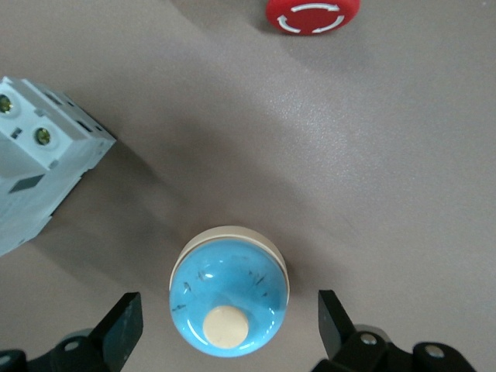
Shift needed to aim at the white breaker, excluding any forward motion?
a. right 0.064 m, down 0.082 m
b. right 0.064 m, up 0.082 m
c. left 0.064 m, down 0.082 m
d. left 0.064 m, up 0.082 m
Answer: d
